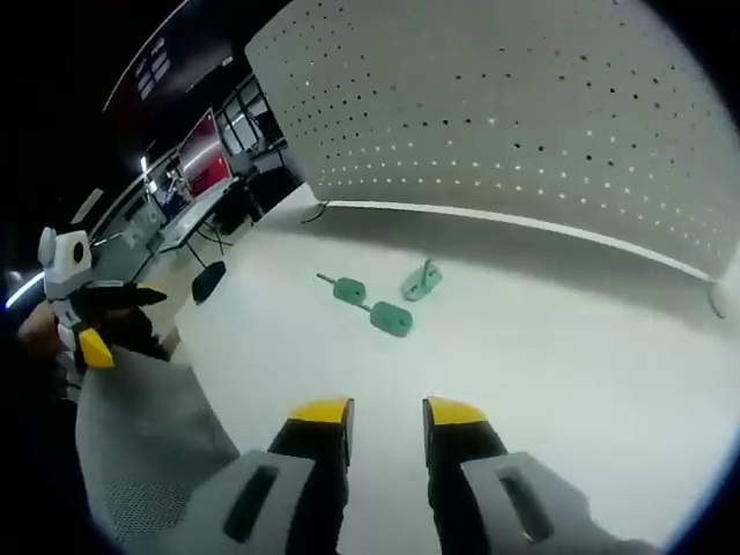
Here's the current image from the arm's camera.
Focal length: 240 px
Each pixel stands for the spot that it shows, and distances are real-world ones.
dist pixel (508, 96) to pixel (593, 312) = 21.6 cm
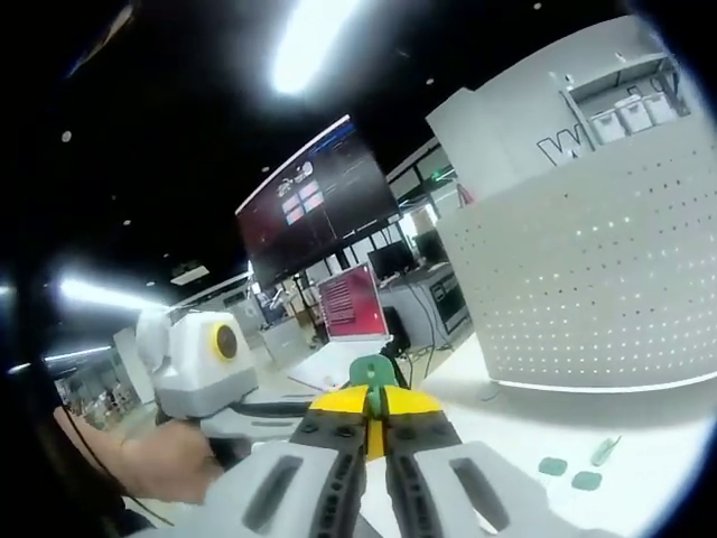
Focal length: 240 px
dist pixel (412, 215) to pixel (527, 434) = 450.3 cm
